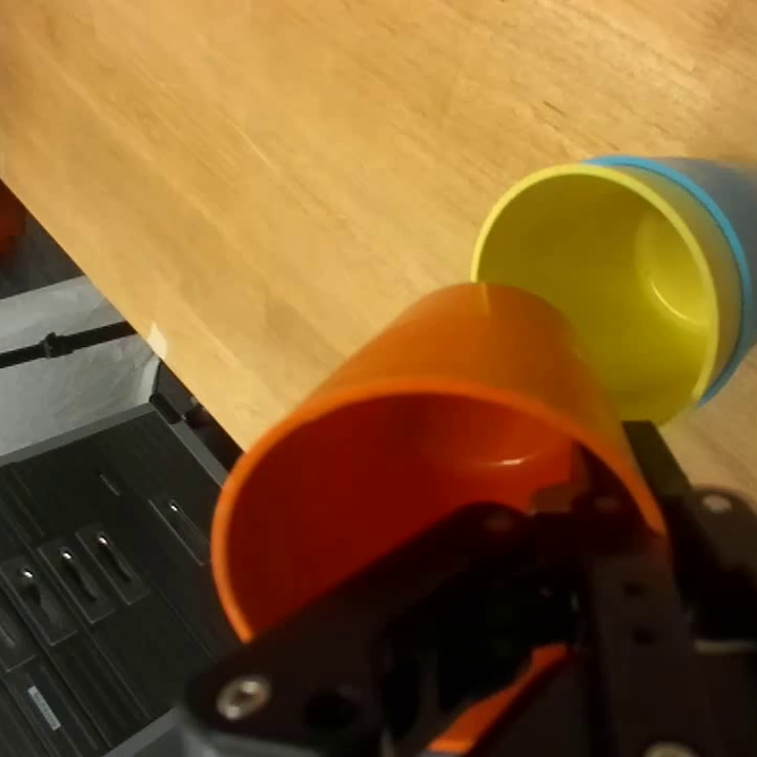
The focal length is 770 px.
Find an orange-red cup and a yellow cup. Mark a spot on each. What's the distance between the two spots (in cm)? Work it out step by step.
Orange-red cup: at (453, 418), depth ≈ 21.3 cm
Yellow cup: at (598, 238), depth ≈ 26.4 cm
Offset across the image ≈ 7.7 cm
Depth offset = 26.4 − 21.3 = 5.1 cm
Distance = √(offset across the image² + depth offset²) = √(7.7² + 5.1²) = 9.2 cm
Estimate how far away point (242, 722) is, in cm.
8.2
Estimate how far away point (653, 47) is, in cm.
27.5
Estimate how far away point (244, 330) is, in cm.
50.6
